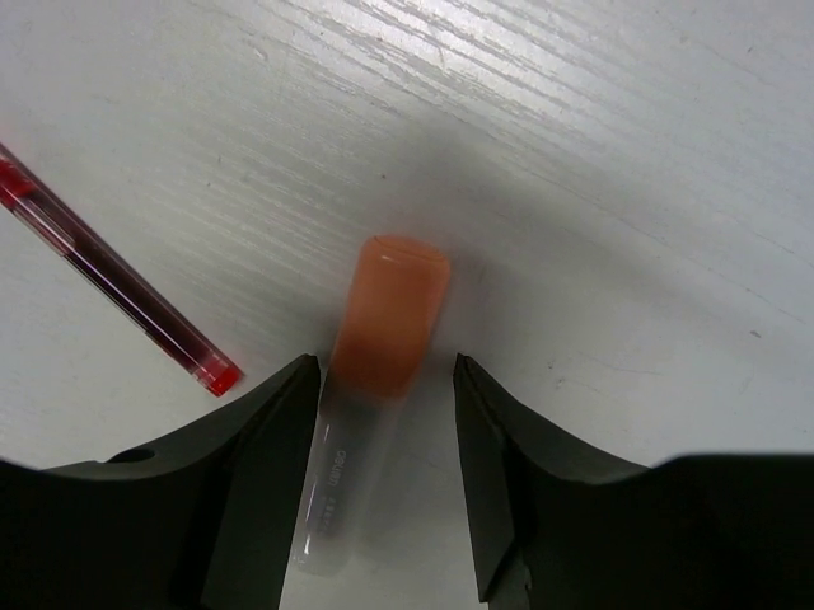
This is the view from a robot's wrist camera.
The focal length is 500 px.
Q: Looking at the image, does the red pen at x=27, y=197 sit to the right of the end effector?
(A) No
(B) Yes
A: (A)
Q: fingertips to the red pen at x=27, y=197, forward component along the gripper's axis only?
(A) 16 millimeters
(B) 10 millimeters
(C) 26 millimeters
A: (C)
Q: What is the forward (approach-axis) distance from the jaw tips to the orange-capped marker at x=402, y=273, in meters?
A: 0.008 meters
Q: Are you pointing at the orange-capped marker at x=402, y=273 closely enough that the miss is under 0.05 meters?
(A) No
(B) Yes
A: (B)
